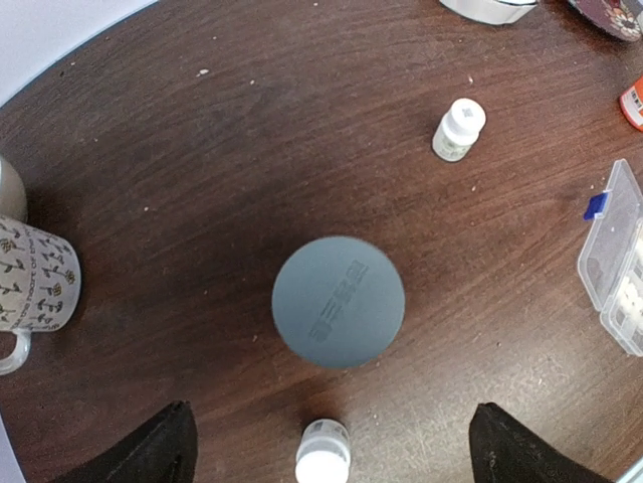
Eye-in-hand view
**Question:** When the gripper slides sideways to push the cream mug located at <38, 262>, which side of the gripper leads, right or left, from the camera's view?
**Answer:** left

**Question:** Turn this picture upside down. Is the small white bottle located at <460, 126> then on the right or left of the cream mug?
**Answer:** left

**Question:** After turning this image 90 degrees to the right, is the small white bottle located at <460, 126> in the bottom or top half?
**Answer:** bottom

